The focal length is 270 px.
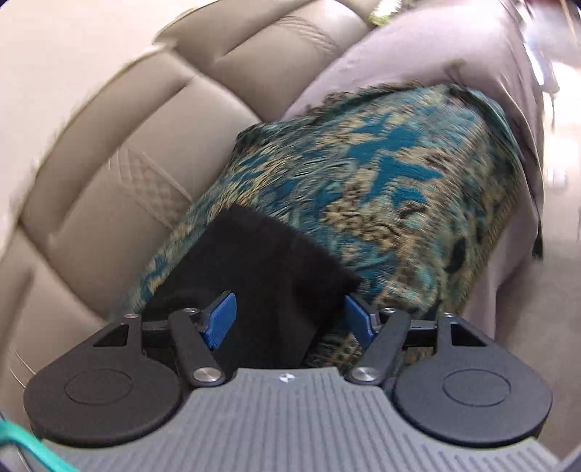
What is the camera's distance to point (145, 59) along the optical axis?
543 millimetres

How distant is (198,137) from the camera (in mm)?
566

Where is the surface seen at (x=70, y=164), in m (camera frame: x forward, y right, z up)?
(0.472, -0.509, 0.152)

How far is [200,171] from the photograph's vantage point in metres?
0.564

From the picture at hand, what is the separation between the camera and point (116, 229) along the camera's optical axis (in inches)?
19.65

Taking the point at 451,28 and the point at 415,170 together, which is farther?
the point at 451,28

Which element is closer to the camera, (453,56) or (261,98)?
(453,56)

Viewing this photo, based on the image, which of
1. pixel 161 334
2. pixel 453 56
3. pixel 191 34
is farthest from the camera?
pixel 191 34

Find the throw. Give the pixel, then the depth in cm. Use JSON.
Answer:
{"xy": [399, 182], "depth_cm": 19.1}

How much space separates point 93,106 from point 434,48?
0.736 m

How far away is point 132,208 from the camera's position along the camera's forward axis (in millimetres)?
508

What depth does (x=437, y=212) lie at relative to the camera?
0.536ft

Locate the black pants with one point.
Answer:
[268,275]

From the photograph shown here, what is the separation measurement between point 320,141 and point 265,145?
16.3 cm

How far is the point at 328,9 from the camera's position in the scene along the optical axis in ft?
2.337

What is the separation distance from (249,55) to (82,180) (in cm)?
53.4

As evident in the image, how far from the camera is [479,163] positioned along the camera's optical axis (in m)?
0.177

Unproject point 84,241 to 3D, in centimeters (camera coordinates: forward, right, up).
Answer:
(48.0, -45.2, -2.8)

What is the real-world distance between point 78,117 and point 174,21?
0.401 metres
